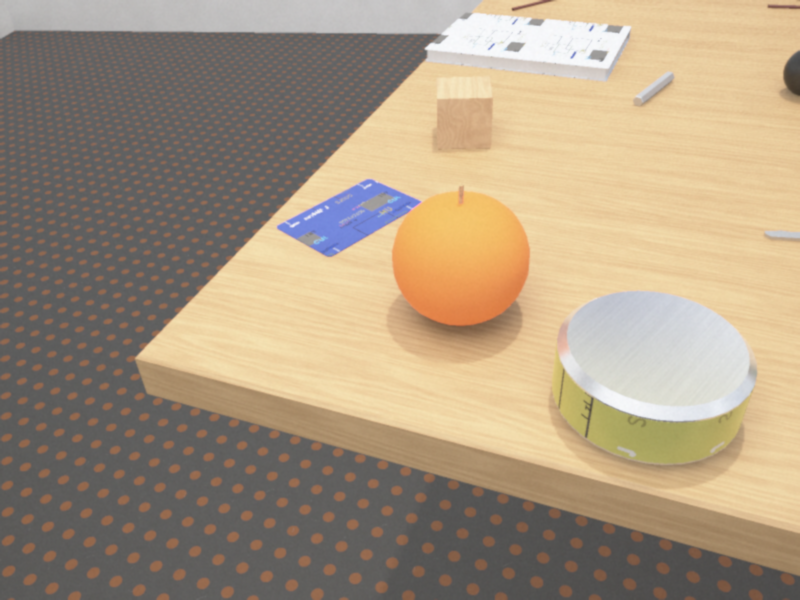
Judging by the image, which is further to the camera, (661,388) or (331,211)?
(331,211)

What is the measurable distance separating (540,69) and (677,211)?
253 millimetres

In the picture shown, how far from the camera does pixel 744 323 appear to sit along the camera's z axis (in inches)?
15.18

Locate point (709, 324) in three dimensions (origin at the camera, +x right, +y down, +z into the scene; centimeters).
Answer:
(14.0, 1.1, 33.3)

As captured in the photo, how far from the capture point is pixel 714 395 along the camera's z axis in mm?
298

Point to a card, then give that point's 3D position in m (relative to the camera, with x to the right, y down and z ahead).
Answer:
(348, 217), at (-0.034, -0.054, 0.485)

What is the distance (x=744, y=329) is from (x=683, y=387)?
103mm

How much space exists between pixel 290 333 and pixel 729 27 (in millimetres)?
609

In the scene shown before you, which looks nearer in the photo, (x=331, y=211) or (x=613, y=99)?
(x=331, y=211)

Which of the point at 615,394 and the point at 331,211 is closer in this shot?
the point at 615,394

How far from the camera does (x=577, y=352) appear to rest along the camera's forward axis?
32.1cm

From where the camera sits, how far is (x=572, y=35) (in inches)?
28.13

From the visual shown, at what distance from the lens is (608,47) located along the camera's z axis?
0.684 meters

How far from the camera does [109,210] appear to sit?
7.857 ft

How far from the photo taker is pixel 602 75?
651mm

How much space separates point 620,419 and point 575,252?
16.2cm

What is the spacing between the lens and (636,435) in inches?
11.92

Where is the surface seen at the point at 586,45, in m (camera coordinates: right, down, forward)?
(0.176, -0.240, 0.691)
